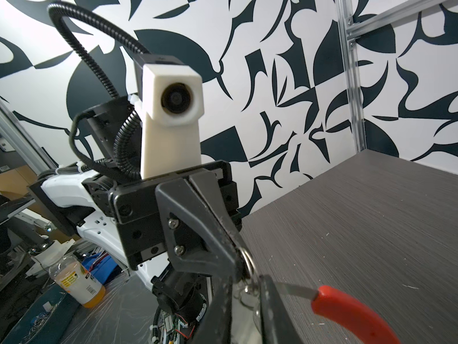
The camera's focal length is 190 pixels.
**Question:** Need to know how long the bottle seen at <67, 271> is before moving on. I need it in m.
**Answer:** 0.174 metres

**Question:** What's the camera depth reading for the bottle seen at <67, 271>? I need it in m.
**Answer:** 0.573 metres

